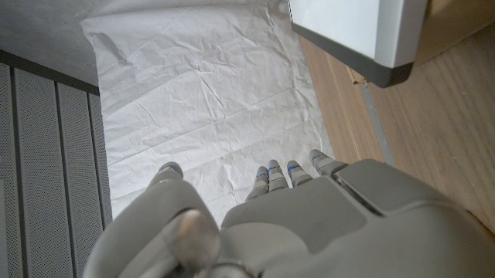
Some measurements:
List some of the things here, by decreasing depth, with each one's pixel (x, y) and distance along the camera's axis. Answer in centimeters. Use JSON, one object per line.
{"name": "grey perforated metal panel", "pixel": [95, 108], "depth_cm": 137.8}
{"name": "grey perforated metal panel", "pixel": [86, 220], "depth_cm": 113.1}
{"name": "white crumpled sheet", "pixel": [220, 90], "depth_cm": 60.5}

